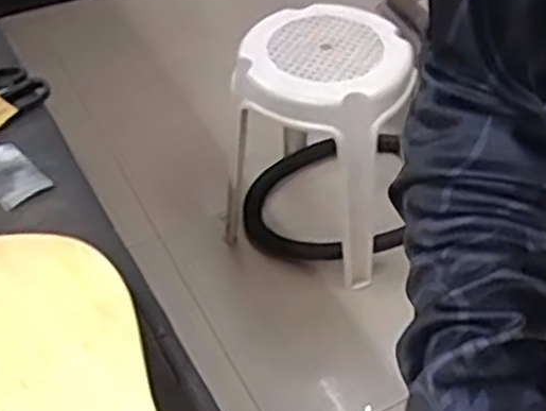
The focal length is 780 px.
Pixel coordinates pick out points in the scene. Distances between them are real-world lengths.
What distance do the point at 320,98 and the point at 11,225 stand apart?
2.337 feet

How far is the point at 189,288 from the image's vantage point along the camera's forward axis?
155.0 centimetres

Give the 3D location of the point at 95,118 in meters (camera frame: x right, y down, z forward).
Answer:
(-0.416, -0.206, 1.893)

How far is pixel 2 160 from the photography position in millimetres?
742

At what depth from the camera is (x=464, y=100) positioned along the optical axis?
0.36m

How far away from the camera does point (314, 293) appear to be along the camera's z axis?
160.7 centimetres

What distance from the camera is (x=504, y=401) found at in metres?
0.28

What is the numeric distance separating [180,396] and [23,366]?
0.11 m

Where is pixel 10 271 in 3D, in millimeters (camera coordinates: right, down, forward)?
(-203, 51, 624)

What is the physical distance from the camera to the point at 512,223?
33.1cm

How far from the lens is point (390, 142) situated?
1.69 metres

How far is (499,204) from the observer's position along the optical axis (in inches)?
13.24

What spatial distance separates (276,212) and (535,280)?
1.34m

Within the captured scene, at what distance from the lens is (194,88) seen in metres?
2.03

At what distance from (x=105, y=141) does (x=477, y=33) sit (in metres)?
1.62

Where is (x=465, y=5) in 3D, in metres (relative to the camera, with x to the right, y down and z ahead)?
(0.082, -0.085, 0.324)
